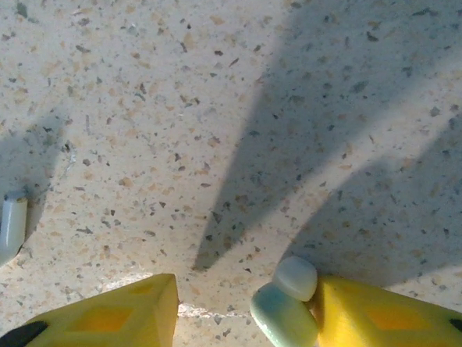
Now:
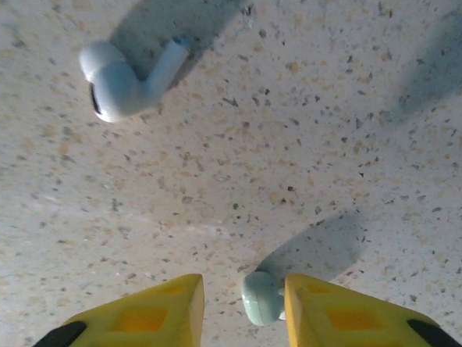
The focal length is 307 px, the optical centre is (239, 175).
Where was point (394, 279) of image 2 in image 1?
out of view
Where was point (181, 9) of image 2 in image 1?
[16, 166]
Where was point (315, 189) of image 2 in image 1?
[203, 296]
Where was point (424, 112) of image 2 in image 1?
[288, 184]
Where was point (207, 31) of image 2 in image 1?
[41, 176]
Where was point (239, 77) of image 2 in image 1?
[82, 207]
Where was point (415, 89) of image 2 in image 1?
[263, 163]
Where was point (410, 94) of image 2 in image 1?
[259, 169]
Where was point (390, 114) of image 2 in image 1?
[248, 197]
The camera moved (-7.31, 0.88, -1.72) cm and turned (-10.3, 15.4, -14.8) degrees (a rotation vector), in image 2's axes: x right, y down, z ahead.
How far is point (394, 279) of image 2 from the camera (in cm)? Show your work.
Same point in image 1: out of view, so can't triangulate
Depth by eye ≈ 13.0 cm
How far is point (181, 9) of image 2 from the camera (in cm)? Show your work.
Same point in image 1: (16, 166)
Lens distortion: small
Without the rotation = (16, 166) rotated by (10.3, -15.4, 14.8) degrees = (-138, 8)
Parallax in x = -138 - 181 = -319 px
Pixels from centre = -138 - 239 = -377 px
Depth = (focal length · move right - pixels from centre · move ahead) / parallax = (307 · (-7.31) - (-377) · (-1.72)) / (-319) = (-2244.17 - 648.44) / (-319) = -2892.61 / (-319) = 9.1 cm
